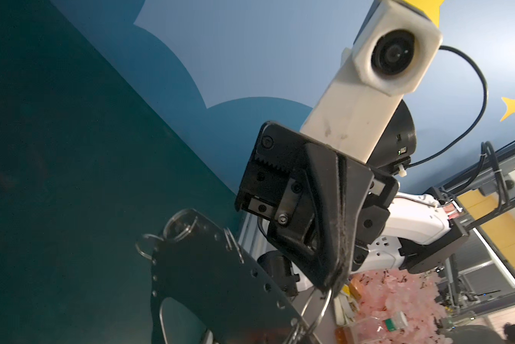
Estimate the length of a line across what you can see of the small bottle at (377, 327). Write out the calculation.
True size ~ 21.2 cm
Edges: (336, 339), (406, 319)
Apparent size = sqrt((406 - 336)**2 + (339 - 319)**2) = 73 px
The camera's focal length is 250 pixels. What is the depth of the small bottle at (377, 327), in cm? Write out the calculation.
Distance from the camera = focal length * true size / apparent size = 250 * 21.2 / 73 = 72.6 cm
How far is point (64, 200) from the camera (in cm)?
35.3
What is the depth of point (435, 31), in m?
0.120
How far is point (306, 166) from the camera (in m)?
0.149
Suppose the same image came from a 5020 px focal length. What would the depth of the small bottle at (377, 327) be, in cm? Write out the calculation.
Distance from the camera = focal length * true size / apparent size = 5020 * 21.2 / 73 = 1457.9 cm
